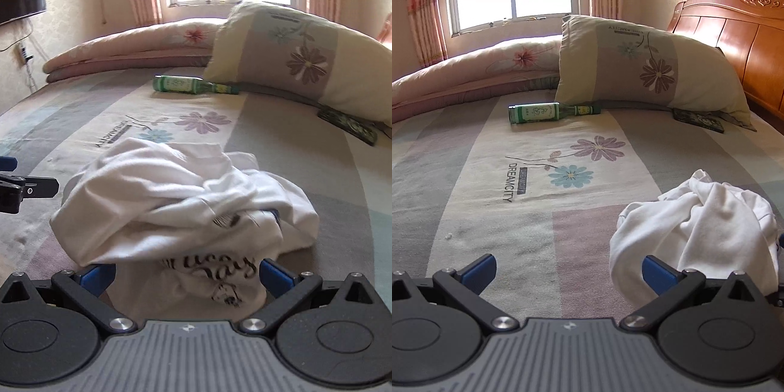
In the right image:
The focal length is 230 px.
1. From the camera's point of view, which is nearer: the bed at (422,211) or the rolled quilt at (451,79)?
bed
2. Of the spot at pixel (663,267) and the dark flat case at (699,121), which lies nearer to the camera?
spot at pixel (663,267)
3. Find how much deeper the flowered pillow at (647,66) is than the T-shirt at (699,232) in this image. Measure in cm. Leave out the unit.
39.8
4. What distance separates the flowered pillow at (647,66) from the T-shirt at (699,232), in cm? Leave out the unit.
56.5
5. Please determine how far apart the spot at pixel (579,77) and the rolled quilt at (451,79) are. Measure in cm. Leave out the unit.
50.7
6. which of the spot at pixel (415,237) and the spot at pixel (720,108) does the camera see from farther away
spot at pixel (720,108)
